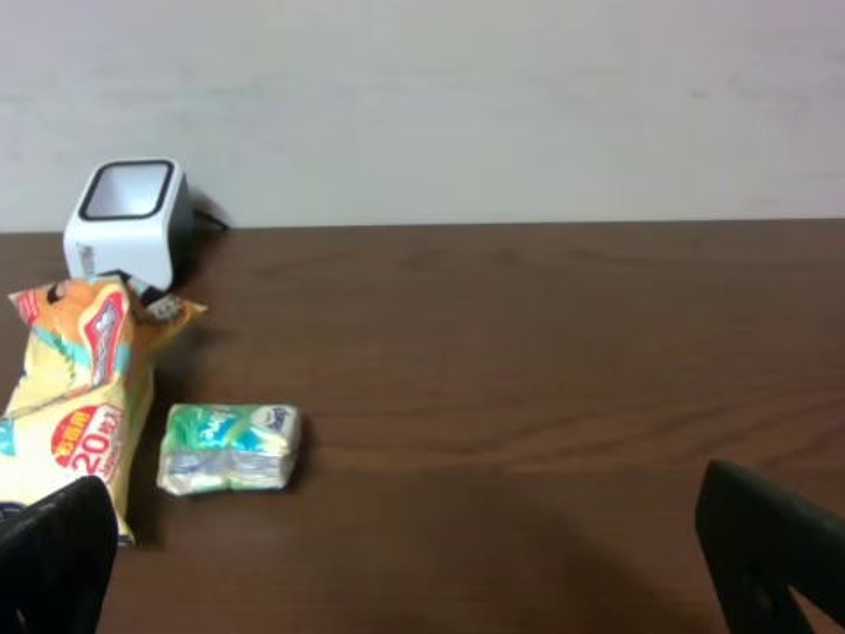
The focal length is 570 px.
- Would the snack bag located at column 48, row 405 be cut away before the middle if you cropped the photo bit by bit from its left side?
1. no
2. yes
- 2
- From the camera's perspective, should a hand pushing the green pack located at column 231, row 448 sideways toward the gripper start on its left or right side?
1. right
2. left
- 2
